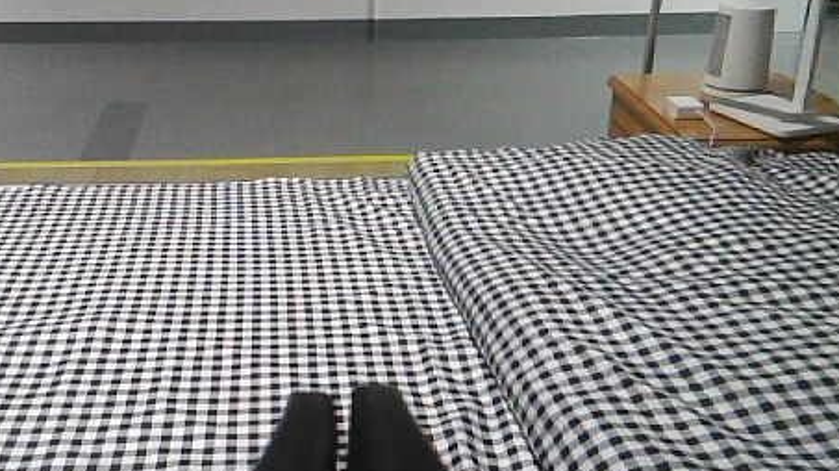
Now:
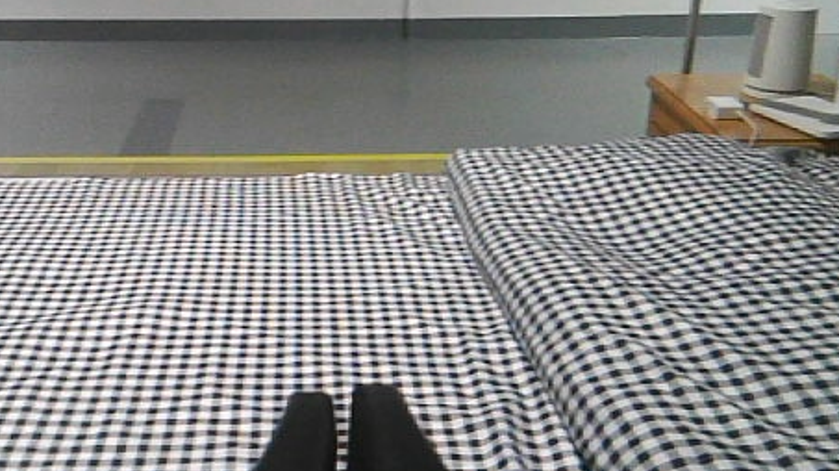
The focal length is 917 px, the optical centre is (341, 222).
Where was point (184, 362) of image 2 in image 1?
[137, 376]
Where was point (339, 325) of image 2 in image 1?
[298, 334]
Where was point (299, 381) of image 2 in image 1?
[256, 393]
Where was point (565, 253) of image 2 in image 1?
[525, 257]
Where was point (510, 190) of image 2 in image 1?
[471, 193]
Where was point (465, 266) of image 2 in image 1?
[426, 271]
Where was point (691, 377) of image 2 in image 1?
[650, 383]
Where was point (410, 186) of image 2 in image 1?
[371, 190]
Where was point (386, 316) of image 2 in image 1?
[345, 324]
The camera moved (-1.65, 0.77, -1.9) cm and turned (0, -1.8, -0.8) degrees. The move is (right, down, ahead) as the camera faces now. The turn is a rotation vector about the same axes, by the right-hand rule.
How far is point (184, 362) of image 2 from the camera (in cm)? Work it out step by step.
Same point in image 1: (137, 376)
Lens distortion: small
Corrected for the turn = (137, 376) rotated by (0, 1.8, 0.8) degrees = (165, 372)
Disparity in x = 165 - 184 = -19 px
Pixels from centre = 165 - 341 = -176 px
Depth = (focal length * move right - pixels from centre * move ahead) / disparity = (917 * (-1.65) - (-176) * (-1.9)) / (-19) = (-1513.05 - 334.4) / (-19) = -1847.45 / (-19) = 97.2 cm
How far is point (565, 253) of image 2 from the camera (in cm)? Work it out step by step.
Same point in image 1: (525, 257)
Lens distortion: small
Corrected for the turn = (525, 257) rotated by (0, 1.8, 0.8) degrees = (555, 260)
Disparity in x = 555 - 565 = -10 px
Pixels from centre = 555 - 341 = 214 px
Depth = (focal length * move right - pixels from centre * move ahead) / disparity = (917 * (-1.65) - 214 * (-1.9)) / (-10) = (-1513.05 - (-406.6)) / (-10) = -1106.45 / (-10) = 110.6 cm
